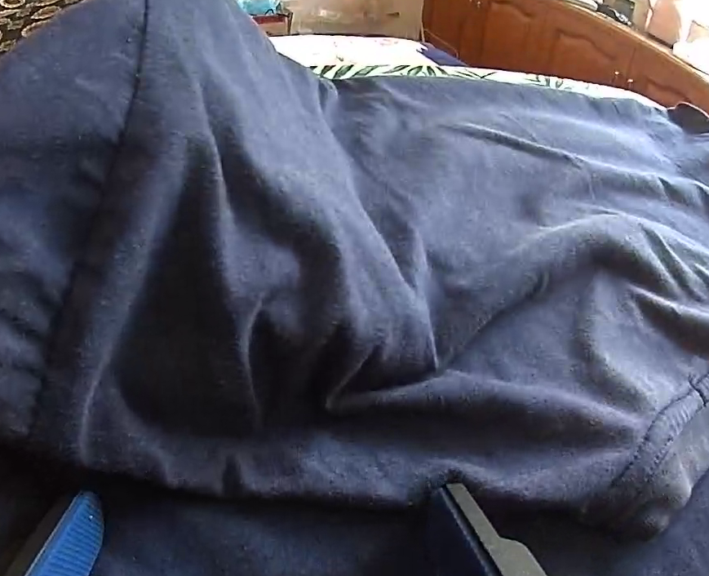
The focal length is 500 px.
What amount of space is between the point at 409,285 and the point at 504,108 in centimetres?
20.6

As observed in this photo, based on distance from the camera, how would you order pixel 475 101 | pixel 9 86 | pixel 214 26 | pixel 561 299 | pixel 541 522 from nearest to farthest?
pixel 9 86, pixel 541 522, pixel 214 26, pixel 561 299, pixel 475 101

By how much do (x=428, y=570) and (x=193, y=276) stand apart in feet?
0.28

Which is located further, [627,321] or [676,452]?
[627,321]

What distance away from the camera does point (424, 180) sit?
0.21 m

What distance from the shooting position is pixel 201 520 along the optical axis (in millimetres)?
100

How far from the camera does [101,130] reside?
0.308ft

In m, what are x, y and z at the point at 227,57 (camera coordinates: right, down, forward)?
(-0.033, -0.067, 0.131)

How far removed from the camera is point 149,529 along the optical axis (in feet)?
0.32

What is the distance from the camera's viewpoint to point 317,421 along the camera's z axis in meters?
0.12

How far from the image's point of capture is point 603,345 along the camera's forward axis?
15.3 centimetres

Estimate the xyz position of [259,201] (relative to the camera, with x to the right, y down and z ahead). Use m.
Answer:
(-0.021, -0.020, 0.112)

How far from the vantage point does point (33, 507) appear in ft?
0.29

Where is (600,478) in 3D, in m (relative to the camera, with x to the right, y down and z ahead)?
(0.067, 0.047, 0.116)

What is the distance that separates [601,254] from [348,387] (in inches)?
4.96

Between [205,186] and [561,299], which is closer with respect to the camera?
[205,186]

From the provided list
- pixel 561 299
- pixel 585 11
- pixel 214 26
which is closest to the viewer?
pixel 214 26

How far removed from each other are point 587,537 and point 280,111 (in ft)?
0.49

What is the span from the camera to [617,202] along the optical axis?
23.2 cm

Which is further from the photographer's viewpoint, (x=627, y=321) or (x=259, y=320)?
(x=627, y=321)

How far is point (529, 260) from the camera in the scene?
6.67 inches

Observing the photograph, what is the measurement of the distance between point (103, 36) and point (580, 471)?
16.2 cm

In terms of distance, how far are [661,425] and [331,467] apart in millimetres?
103
